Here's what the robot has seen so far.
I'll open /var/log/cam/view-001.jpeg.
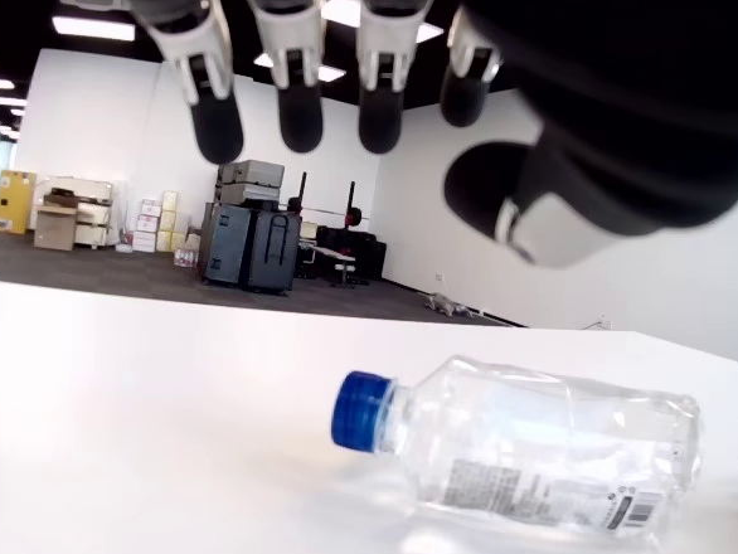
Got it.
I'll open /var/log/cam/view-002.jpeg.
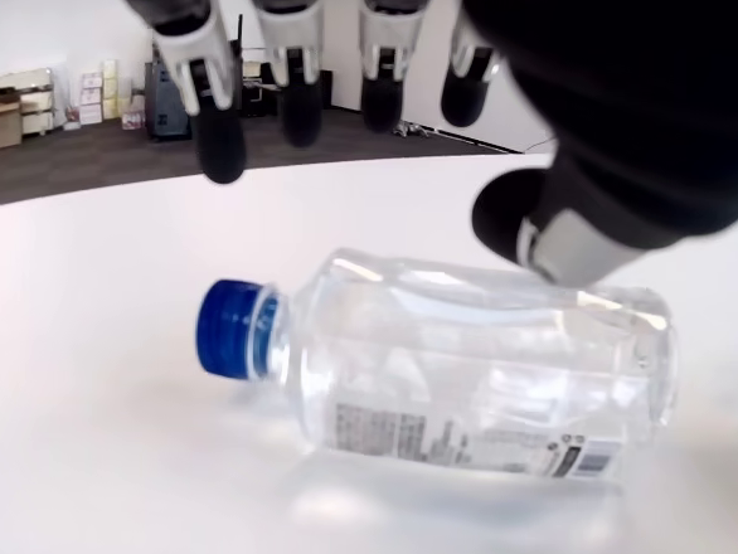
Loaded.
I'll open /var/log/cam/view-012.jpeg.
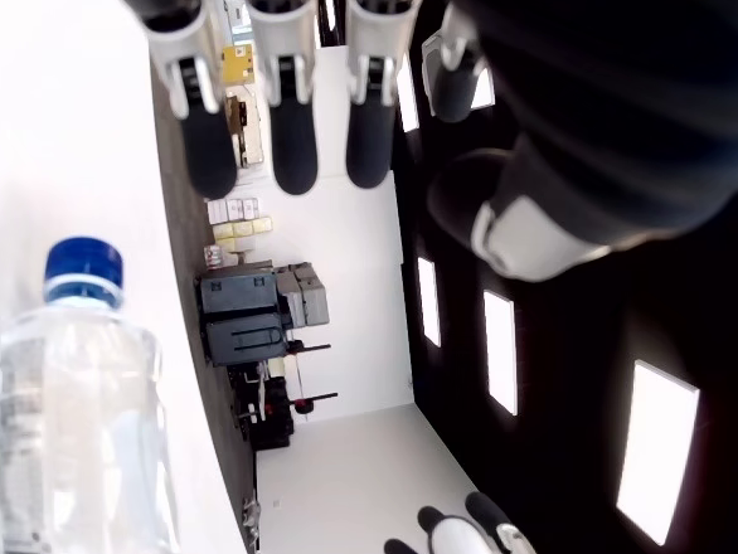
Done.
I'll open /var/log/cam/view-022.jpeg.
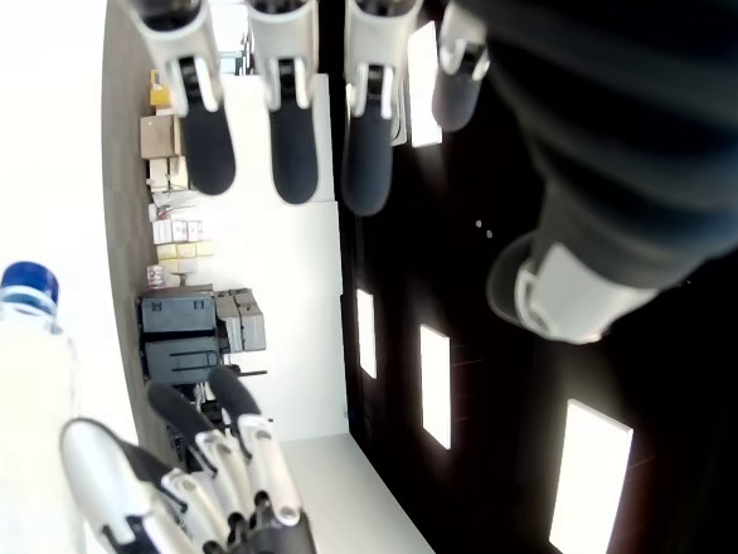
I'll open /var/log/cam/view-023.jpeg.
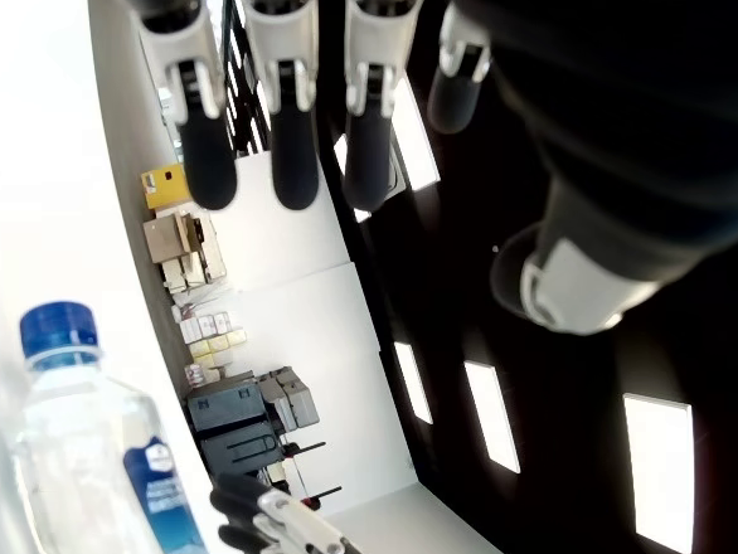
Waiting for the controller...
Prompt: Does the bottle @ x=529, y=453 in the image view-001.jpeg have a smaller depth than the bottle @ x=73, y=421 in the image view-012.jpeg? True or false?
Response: False.

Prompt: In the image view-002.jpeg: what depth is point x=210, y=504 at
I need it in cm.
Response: 13.0

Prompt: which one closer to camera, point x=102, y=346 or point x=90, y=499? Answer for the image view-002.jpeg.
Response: point x=90, y=499

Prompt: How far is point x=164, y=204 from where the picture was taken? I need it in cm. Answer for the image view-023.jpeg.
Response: 504.2

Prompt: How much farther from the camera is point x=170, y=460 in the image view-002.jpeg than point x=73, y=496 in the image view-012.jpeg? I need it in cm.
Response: 4.1

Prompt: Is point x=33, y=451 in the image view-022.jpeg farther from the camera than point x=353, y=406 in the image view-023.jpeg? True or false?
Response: False.

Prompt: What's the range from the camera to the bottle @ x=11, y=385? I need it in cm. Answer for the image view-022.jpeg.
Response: 15.0

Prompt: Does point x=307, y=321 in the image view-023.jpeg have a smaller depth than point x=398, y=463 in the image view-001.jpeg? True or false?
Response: False.

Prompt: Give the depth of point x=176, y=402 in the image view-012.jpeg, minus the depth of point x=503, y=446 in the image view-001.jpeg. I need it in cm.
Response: 25.5

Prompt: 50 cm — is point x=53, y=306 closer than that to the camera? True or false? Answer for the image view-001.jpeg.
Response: True.

